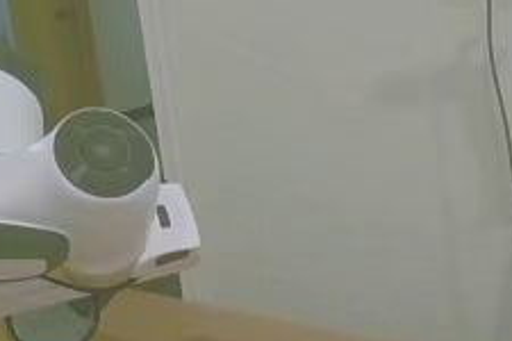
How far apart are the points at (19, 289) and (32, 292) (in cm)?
2.5
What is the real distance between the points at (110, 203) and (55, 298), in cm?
22.3
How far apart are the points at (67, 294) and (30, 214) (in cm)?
19.9
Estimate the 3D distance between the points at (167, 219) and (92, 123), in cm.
16.2
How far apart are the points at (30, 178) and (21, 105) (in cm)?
8.1
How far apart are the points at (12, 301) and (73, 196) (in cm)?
21.0
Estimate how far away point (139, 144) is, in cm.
62.5
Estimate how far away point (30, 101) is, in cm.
67.7
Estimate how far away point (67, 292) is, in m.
0.796
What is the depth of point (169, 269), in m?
0.831
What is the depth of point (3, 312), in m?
0.789
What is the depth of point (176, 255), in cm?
76.1
